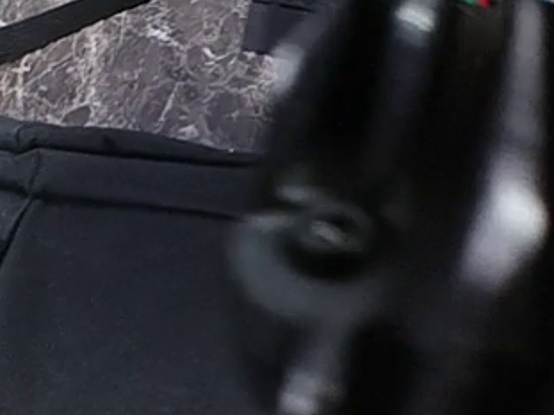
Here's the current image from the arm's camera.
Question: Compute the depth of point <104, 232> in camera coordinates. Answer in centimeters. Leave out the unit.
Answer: 15.6

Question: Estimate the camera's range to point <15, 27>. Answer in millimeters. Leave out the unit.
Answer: 385

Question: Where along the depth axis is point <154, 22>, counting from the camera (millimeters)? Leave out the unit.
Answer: 383

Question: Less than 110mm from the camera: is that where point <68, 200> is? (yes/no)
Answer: no

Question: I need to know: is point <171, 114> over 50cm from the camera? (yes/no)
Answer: no

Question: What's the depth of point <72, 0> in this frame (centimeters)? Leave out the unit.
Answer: 39.7

